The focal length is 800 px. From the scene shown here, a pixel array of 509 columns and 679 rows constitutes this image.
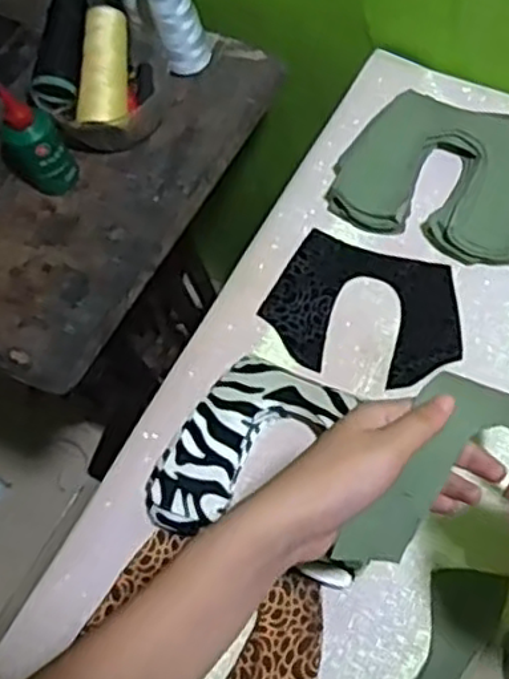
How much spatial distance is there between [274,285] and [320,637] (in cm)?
27.2

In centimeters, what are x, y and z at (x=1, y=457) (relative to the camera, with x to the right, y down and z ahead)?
(-43.7, 20.6, 150.5)

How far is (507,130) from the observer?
660 mm

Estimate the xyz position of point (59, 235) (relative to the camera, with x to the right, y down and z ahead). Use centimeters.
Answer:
(-16.8, -9.2, 73.5)

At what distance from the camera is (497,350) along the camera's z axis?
1.994 ft

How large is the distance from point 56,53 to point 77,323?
23.9cm

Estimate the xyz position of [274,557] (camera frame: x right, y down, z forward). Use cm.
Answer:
(1.1, 10.4, 39.1)

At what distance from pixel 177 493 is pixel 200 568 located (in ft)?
0.648

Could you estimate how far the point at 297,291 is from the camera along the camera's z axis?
2.161 feet

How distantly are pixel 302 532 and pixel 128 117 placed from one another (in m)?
0.461

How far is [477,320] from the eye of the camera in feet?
2.037

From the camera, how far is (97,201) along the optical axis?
75.0 centimetres

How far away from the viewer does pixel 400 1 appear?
69.4 cm

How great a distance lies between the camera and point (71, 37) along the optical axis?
72.8 centimetres

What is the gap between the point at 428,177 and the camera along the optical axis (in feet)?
2.248

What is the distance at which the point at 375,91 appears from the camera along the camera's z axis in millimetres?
727
